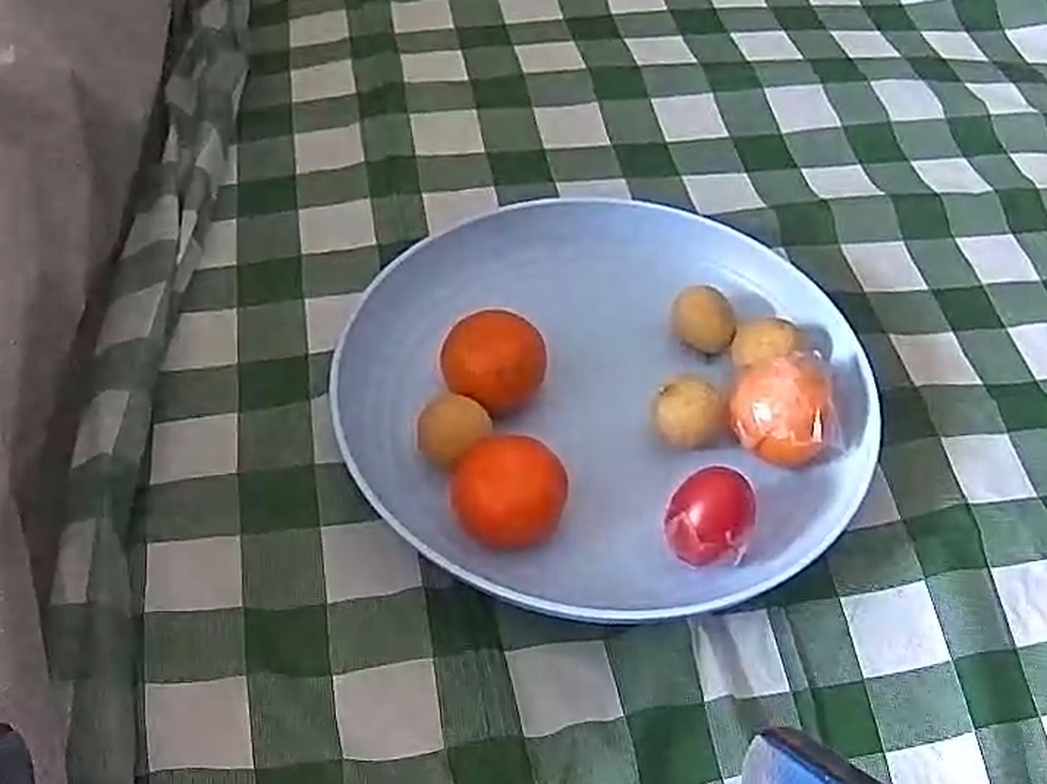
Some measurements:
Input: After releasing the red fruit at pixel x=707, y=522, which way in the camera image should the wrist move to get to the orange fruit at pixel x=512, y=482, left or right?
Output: Left.
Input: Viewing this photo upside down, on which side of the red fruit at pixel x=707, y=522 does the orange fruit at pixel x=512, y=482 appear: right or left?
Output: Right.
